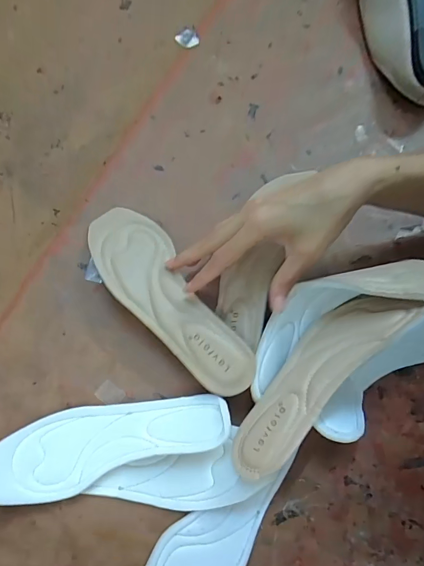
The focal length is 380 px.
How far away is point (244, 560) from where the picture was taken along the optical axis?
0.309 metres

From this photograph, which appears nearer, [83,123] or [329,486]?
[329,486]

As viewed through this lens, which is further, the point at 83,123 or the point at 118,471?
the point at 83,123

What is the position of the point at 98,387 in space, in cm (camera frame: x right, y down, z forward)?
(-11.8, 11.0, 36.8)

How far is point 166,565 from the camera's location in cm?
30.3

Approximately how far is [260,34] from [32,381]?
0.482m

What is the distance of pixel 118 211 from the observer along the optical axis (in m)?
0.434

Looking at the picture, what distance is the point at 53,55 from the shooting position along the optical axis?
531 millimetres

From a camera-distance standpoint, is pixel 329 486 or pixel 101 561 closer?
pixel 101 561

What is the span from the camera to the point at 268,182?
1.544 feet

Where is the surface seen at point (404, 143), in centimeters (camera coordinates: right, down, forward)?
(20.9, -14.2, 51.0)

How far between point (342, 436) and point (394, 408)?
0.092m

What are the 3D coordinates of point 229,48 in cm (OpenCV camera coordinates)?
(1.3, -26.5, 54.2)

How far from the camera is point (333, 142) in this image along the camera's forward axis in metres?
0.509

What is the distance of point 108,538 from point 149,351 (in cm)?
18.7

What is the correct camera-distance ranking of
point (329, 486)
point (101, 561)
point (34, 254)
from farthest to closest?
1. point (34, 254)
2. point (329, 486)
3. point (101, 561)

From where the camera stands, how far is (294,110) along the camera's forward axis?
0.523m

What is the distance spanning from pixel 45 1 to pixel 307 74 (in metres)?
0.360

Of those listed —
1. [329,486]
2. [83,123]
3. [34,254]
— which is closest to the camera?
[329,486]

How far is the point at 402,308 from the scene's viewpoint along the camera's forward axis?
353 millimetres

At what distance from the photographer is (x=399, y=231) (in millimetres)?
464

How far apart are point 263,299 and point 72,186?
0.859ft

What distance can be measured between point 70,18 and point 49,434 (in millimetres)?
513
